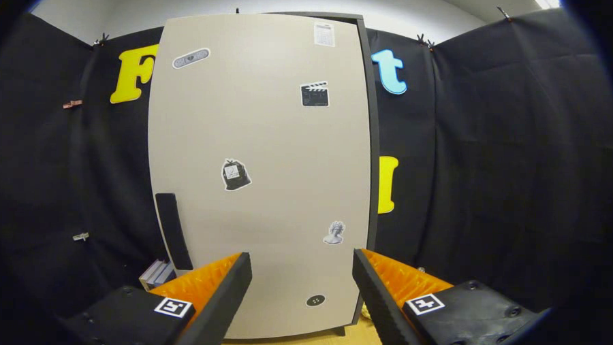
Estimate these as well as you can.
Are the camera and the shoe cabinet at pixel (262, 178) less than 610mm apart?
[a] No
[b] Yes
b
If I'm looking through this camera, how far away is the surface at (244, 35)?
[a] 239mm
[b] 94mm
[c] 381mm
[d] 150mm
a
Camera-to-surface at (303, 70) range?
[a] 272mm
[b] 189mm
a
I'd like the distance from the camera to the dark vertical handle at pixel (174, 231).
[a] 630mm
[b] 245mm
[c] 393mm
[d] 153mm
b
